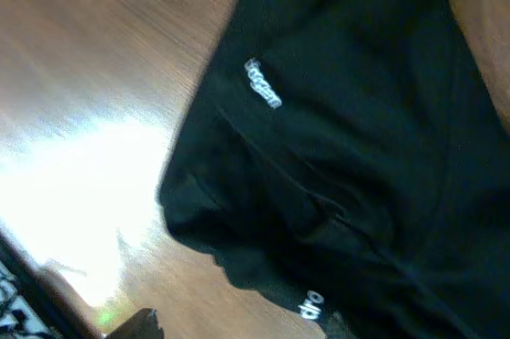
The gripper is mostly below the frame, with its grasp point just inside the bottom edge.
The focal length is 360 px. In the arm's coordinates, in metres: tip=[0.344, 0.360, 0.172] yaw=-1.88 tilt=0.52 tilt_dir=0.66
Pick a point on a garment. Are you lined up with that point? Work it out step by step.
Garment: at (357, 192)
Going straight down, the gripper lands at: (346, 218)
Gap right in the picture ≈ 0.006 m
Gap up in the picture ≈ 0.018 m
Picture right, in the arm's axes = (cos(yaw), sin(yaw)) = (cos(-1.88), sin(-1.88)) = (-0.304, -0.953)
Picture up, in the arm's axes = (-sin(yaw), cos(yaw)) = (0.953, -0.304)
Move = gap right · picture right + gap up · picture up = 0.006 · (-0.304, -0.953) + 0.018 · (0.953, -0.304) = (0.015, -0.011) m
Goal = tip + move = (0.344, 0.360) + (0.015, -0.011) = (0.359, 0.349) m
Distance to move = √(0.015² + (-0.011)²) = 0.019 m
Lined up (within 0.02 m)? 0.019 < 0.02, so yes
